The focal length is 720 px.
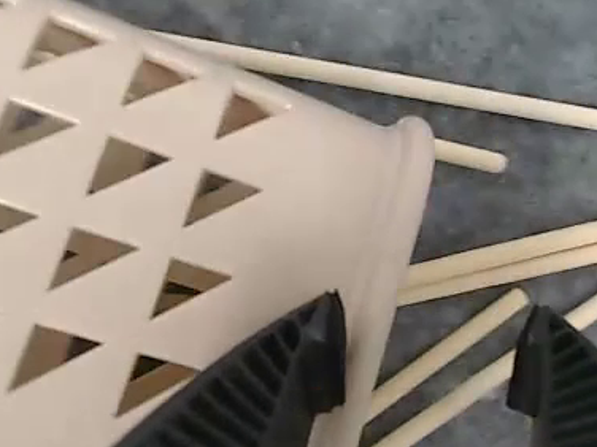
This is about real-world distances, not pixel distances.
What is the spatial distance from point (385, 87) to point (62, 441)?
0.105m

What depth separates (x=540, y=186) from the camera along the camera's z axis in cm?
17.8

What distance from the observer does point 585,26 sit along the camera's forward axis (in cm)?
17.7

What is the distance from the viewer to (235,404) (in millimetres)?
105

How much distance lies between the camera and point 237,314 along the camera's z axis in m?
0.149

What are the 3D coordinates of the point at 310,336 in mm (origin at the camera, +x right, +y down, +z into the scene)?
(2, 19, 119)

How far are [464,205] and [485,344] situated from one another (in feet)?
0.117

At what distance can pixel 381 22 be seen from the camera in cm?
17.9

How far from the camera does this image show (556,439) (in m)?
0.093

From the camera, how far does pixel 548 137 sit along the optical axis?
0.583ft

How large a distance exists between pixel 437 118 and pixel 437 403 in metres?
0.072

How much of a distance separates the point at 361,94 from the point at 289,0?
0.029 metres

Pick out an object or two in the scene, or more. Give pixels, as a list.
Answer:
- tipped basket [100, 229]

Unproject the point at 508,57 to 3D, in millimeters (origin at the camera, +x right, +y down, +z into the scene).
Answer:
(53, -42, 178)

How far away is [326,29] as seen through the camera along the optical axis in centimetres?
17.9
